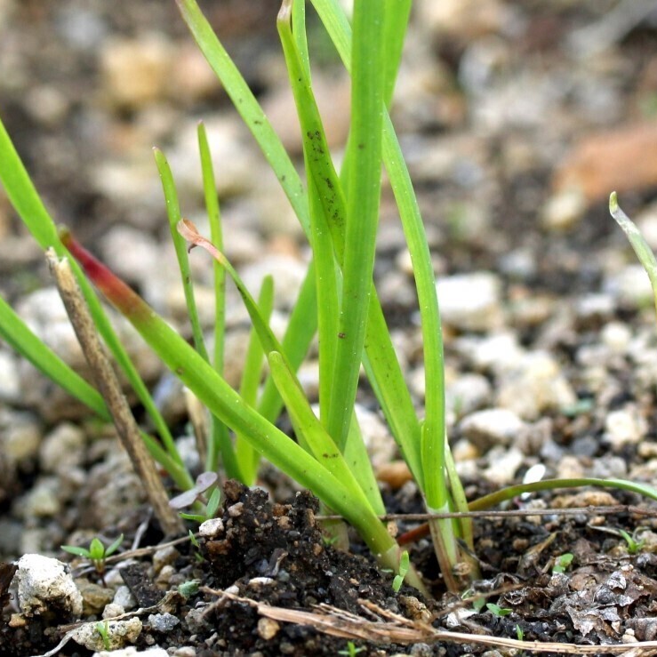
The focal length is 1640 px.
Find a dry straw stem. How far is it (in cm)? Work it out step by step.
Position in the image: (112, 394)
Edges: (50, 249), (173, 532)
Size in pixels = sqrt((173 - 50)^2 + (532 - 249)^2) = 309 px
Actual size ≈ 5.1 cm
Distance = focal length * actual size / size in pixels = 1640 * 5.1 / 309 = 27.1 cm
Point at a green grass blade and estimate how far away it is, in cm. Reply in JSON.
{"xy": [51, 239], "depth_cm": 26.7}
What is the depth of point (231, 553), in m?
0.25
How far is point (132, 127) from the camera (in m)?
0.53
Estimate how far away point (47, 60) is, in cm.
54.5
